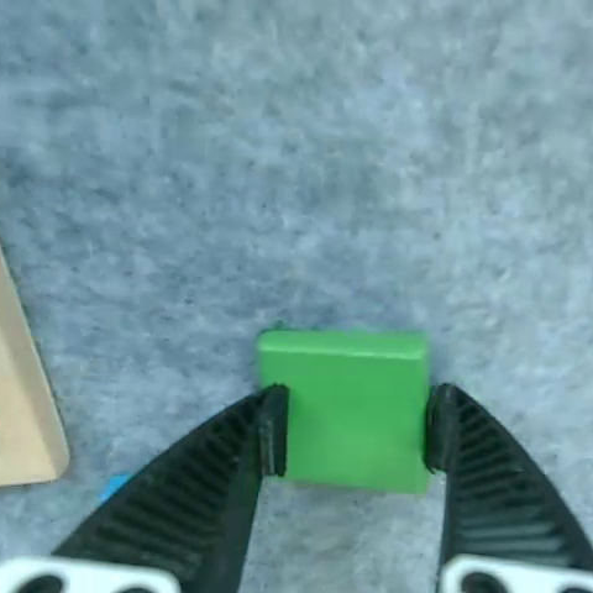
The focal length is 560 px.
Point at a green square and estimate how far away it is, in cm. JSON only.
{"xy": [345, 398], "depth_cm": 11.6}
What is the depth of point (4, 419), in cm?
12.3
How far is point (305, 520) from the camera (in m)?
0.139
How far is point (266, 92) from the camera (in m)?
0.104
